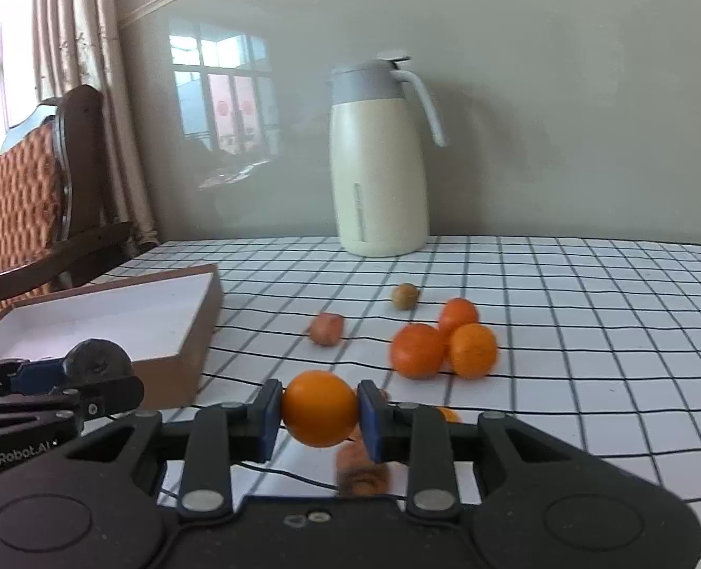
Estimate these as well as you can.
<question>What's the distance to the spot at pixel (168, 209) from the camera position? No need to be exact. Use a full sentence.</question>
<answer>Relative to the camera, the spot at pixel (168, 209) sits at a depth of 80cm.</answer>
<question>What's the distance to the orange seen at (320, 408) from the camera position? No need to be exact. Use a full sentence.</question>
<answer>Relative to the camera, the orange seen at (320, 408) sits at a depth of 13cm.</answer>
<question>What's the distance to the spot at pixel (263, 27) from the camera position? No need to be exact. Use a full sentence.</question>
<answer>Relative to the camera, the spot at pixel (263, 27) sits at a depth of 59cm.</answer>
